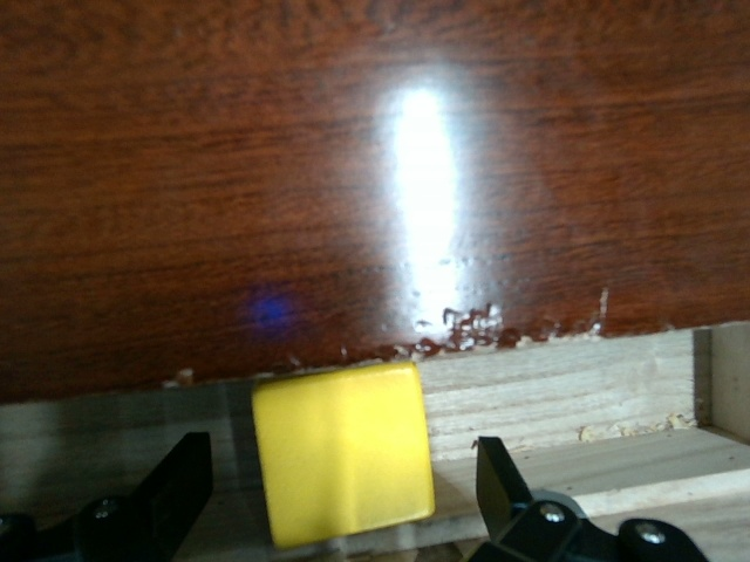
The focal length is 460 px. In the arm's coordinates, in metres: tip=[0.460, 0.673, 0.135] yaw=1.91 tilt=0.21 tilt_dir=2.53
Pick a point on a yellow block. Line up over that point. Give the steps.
Yellow block: at (341, 452)
Spot straight below the gripper: (348, 447)
Error right in the image ≈ -0.006 m
Error up in the image ≈ 0.011 m
Image right, in the arm's axes = (cos(yaw), sin(yaw)) = (cos(1.91), sin(1.91)) = (-0.333, 0.943)
Image up, in the arm's axes = (-sin(yaw), cos(yaw)) = (-0.943, -0.333)
Move = error right × image right + error up × image up = -0.006 × (-0.333, 0.943) + 0.011 × (-0.943, -0.333) = (-0.008, -0.009) m
New position = tip + move = (0.460, 0.673) + (-0.008, -0.009) = (0.452, 0.664) m
Length of the move = √((-0.008)² + (-0.009)²) = 0.012 m
Lined up before moving (within 0.02 m)? 0.012 < 0.02, so yes
